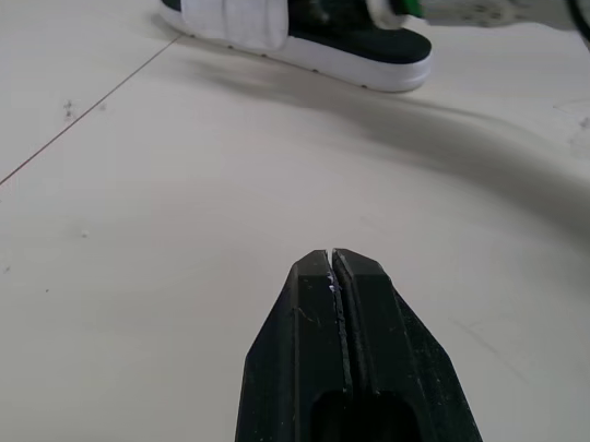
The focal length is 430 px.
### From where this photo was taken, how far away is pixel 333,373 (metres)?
0.061 metres.

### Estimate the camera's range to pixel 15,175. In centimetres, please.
24.5 centimetres.

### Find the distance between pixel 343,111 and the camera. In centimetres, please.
32.4 centimetres.

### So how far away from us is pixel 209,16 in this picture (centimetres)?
35.0 centimetres.

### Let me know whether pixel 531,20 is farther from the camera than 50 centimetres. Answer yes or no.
No.

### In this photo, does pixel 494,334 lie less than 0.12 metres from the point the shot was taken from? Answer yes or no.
No.

